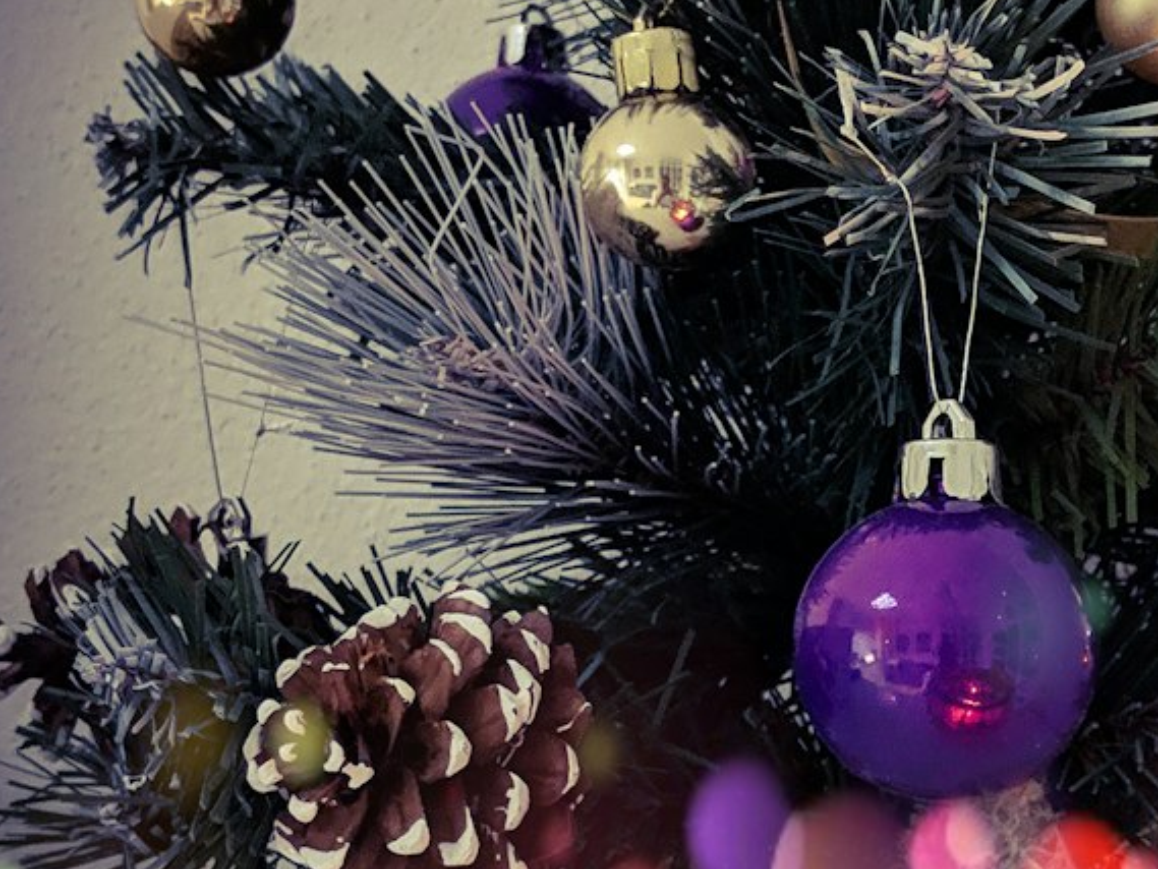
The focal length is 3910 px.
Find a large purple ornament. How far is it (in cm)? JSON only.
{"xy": [943, 638], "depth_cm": 51.3}
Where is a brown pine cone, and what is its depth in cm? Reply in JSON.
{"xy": [428, 758], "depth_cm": 53.9}
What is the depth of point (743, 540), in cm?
60.7
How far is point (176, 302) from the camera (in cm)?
78.6
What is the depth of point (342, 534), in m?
0.78
